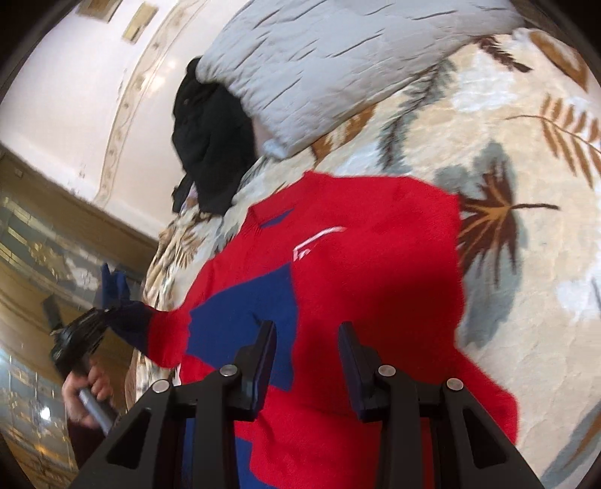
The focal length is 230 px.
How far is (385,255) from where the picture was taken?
0.495ft

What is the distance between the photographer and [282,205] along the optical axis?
303 mm

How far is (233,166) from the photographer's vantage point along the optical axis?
47.9 centimetres

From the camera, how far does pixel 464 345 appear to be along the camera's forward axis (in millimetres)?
108

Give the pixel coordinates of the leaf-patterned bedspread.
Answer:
(526, 263)

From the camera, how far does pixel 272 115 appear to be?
0.288 metres

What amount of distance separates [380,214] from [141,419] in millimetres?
192

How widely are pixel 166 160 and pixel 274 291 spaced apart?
3.218 feet

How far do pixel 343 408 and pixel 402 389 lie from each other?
0.088 meters

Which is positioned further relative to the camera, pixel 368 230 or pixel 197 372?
pixel 197 372

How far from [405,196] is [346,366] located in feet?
0.445

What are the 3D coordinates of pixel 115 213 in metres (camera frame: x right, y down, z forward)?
(-1.126, -0.307, 1.005)

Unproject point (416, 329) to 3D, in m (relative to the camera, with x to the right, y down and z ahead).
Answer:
(0.065, 0.037, 0.119)

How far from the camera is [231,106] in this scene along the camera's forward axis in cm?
40.3

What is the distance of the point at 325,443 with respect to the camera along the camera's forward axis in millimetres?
127

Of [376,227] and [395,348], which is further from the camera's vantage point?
[376,227]

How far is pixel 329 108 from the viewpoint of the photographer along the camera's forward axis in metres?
0.262

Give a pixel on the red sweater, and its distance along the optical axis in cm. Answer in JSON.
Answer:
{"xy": [376, 271], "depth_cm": 15.1}
